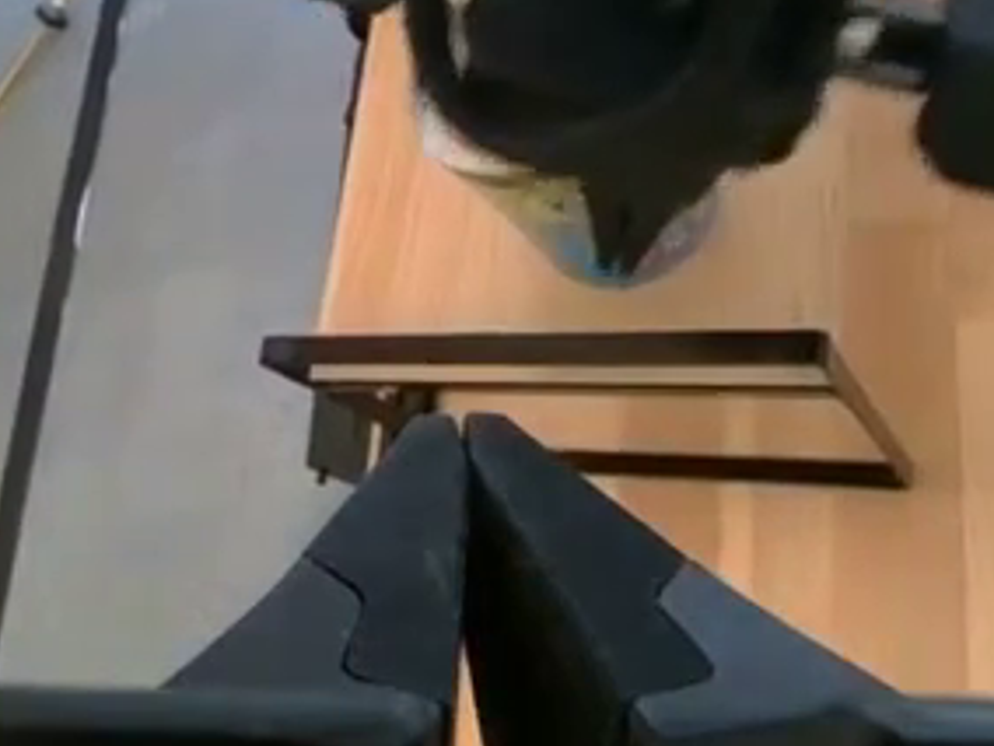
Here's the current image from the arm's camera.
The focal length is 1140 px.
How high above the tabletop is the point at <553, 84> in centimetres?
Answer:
34.4
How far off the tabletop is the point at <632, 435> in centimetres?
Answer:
0.0
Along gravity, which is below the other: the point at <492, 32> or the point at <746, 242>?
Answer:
point at <746, 242>
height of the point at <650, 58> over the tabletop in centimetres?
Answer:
34.1
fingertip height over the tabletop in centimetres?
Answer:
41.1
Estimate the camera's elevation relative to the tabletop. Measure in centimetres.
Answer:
50.9
